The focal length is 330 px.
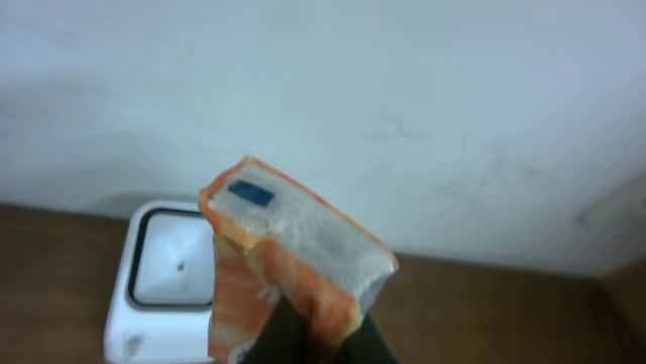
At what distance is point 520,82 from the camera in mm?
290

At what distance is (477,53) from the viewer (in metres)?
0.266

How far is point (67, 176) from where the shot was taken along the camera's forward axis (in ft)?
1.066

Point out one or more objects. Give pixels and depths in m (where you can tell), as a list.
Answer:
- orange packet (293,258)
- white scanner (171,268): 0.273 m

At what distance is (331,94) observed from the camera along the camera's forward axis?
28.3 centimetres

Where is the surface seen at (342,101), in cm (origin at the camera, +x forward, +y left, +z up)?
(28.9, -2.0, 7.0)

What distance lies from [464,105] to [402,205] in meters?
0.149

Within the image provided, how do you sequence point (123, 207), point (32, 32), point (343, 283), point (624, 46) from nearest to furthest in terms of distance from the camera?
point (343, 283)
point (32, 32)
point (624, 46)
point (123, 207)

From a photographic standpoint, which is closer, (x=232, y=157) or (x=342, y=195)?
(x=232, y=157)

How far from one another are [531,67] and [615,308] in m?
0.541

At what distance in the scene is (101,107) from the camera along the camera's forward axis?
27.4 centimetres

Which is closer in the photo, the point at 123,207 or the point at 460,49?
the point at 460,49

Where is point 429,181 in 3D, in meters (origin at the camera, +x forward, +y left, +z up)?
(0.377, -0.126, -0.001)

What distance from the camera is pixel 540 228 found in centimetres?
47.2

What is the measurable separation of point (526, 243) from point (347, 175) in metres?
0.337

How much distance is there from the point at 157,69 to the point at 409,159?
0.249 m

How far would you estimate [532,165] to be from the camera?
370mm

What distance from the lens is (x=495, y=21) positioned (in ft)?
0.817
